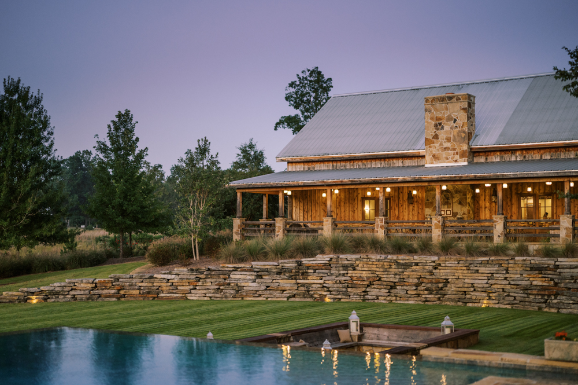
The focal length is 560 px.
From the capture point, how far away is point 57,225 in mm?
23531

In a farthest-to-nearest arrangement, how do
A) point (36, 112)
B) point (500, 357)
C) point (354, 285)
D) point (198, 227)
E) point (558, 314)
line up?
1. point (36, 112)
2. point (198, 227)
3. point (354, 285)
4. point (558, 314)
5. point (500, 357)

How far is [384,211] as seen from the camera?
69.9ft

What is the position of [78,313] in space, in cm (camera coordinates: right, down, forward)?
(-537, 308, 1425)

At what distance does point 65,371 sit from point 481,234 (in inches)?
518

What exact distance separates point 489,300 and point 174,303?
8633 millimetres

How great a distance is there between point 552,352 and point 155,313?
9357 mm

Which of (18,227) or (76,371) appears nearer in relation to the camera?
(76,371)

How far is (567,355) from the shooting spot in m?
7.41

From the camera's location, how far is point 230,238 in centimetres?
2159

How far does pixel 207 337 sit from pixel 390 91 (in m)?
20.5

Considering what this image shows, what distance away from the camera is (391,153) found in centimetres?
2270

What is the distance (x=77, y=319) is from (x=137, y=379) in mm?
6256

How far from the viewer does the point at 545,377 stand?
6941mm

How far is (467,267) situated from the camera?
1523 cm

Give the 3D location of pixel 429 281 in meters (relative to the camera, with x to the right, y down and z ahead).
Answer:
(3.88, 2.47, 15.48)

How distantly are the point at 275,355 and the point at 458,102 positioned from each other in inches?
610

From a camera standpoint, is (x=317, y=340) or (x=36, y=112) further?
(x=36, y=112)

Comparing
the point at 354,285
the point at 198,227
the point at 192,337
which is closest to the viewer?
the point at 192,337

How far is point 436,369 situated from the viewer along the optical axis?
302 inches

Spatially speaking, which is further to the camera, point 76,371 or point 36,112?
point 36,112

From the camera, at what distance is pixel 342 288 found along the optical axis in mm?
16281

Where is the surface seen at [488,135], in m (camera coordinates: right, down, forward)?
(7.70, -2.18, 21.55)
